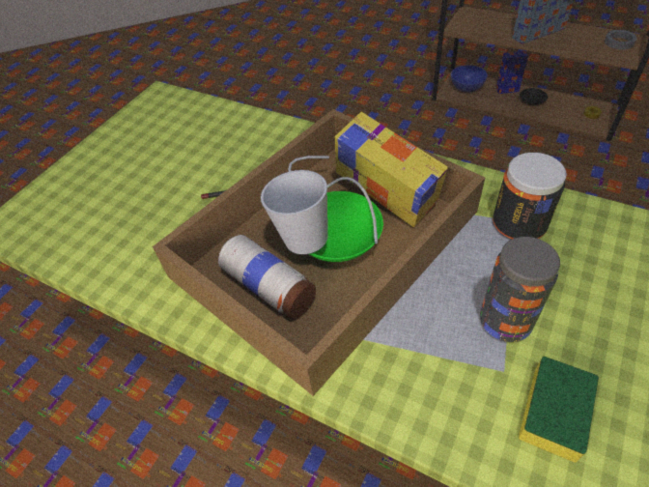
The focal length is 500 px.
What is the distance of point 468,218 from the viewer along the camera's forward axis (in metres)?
0.790

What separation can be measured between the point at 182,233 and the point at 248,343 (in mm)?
188

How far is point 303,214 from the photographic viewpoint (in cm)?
64.5

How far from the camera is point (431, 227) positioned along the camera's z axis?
696 mm

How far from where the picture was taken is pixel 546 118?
6.912 ft

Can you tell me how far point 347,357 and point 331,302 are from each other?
8.8 centimetres

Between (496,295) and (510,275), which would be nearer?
(510,275)

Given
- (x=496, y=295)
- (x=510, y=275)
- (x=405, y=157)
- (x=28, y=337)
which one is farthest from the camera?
(x=28, y=337)

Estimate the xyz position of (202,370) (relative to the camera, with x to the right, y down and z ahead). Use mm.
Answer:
(-363, 378, 1484)

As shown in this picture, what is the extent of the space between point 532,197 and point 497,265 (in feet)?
0.520

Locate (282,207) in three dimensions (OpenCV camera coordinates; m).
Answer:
(-0.061, -0.052, 0.722)

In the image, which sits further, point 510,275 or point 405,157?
point 405,157

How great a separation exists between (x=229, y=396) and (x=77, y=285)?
2.494 feet

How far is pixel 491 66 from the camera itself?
2403 millimetres

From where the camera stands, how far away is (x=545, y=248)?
0.576 m

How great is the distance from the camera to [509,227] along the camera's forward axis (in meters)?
0.747

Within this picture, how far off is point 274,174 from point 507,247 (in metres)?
0.403

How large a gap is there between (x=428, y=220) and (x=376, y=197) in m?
0.091

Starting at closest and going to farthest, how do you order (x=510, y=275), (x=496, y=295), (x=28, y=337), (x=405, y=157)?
1. (x=510, y=275)
2. (x=496, y=295)
3. (x=405, y=157)
4. (x=28, y=337)

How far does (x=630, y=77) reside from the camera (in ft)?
6.655

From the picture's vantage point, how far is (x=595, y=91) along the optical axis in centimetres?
221.5

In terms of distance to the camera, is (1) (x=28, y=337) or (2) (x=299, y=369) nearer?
(2) (x=299, y=369)

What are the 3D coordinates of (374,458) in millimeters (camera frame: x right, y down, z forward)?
(128, 554, 1289)
